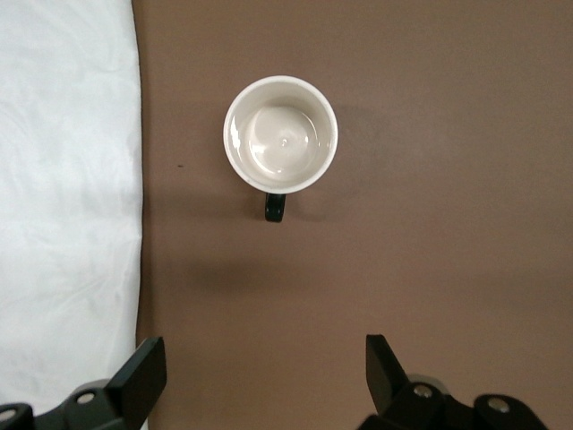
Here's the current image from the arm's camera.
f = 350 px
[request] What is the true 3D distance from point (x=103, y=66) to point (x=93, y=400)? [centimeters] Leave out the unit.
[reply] 35.7
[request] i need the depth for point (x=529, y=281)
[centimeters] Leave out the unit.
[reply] 37.7
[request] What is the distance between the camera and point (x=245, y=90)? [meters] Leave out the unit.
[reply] 0.278
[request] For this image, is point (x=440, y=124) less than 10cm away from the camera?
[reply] no
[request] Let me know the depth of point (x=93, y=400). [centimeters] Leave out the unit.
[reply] 10.3
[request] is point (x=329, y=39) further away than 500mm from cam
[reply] no
